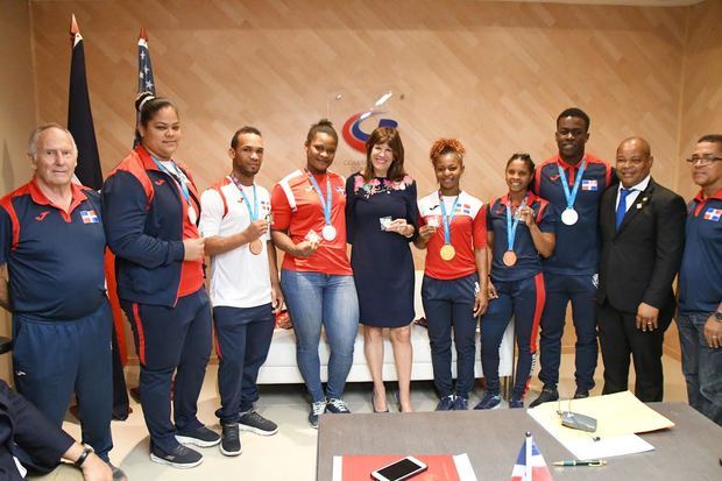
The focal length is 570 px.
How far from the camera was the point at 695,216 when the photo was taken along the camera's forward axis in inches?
114

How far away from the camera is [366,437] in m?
1.72

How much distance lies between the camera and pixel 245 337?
3244 millimetres

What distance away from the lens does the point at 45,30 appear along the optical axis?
437 cm

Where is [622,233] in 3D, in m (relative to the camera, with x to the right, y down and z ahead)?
(1.45, -0.04, 3.17)

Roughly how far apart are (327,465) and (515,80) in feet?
13.1

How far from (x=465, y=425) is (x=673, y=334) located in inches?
153

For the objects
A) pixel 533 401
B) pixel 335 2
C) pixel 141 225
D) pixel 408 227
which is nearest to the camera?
pixel 141 225

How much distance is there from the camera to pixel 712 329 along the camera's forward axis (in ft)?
8.89

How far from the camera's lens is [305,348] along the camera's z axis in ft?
11.5

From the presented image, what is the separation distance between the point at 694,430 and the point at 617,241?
1631 mm

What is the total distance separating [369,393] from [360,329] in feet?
1.76

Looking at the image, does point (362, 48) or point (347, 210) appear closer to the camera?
point (347, 210)

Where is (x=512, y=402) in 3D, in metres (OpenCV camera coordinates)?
(0.98, 1.05, 3.69)

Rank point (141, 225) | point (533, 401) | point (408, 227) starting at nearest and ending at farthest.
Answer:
point (141, 225) → point (408, 227) → point (533, 401)

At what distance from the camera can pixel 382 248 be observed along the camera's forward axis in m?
3.32

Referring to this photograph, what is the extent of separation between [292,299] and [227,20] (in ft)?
7.96

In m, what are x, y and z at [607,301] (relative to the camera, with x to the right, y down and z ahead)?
(1.43, 0.35, 3.30)

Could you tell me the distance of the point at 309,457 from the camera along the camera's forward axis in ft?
10.4

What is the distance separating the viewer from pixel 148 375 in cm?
291

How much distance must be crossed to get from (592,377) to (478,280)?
3.22 ft

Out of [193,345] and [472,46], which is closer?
[193,345]

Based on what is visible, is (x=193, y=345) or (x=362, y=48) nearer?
(x=193, y=345)
